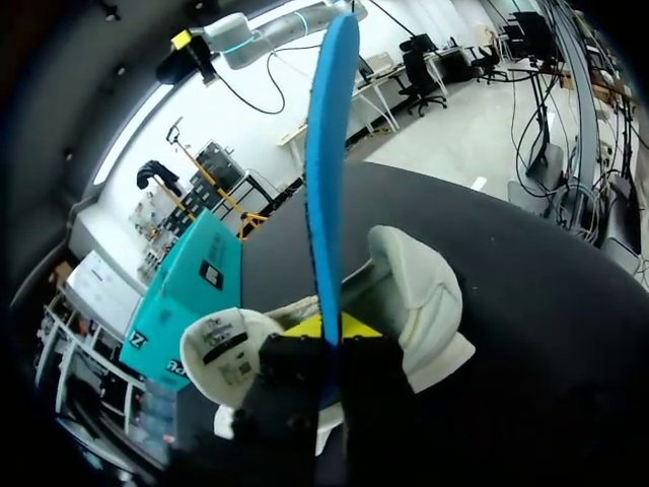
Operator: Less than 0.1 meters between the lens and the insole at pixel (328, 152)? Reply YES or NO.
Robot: YES
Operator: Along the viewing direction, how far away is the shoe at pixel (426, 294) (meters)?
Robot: 0.11 meters
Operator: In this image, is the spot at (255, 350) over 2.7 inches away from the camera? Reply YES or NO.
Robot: YES
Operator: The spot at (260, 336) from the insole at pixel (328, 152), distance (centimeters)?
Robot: 11 centimeters
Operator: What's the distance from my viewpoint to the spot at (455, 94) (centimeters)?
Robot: 232 centimeters
